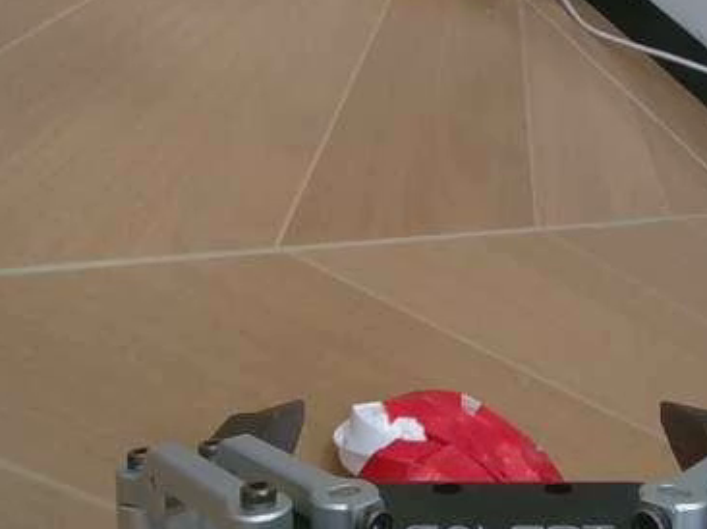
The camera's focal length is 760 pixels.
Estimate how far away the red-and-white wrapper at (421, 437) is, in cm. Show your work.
Real span ≈ 6.6 cm
Edge pixels: (337, 437), (530, 437)
Span in the image = 530 - 337 = 193 px
Distance = focal length * real span / span in the image = 760 * 6.6 / 193 = 26.0 cm
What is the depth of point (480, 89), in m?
0.61
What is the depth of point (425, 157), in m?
0.47
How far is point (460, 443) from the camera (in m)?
0.24
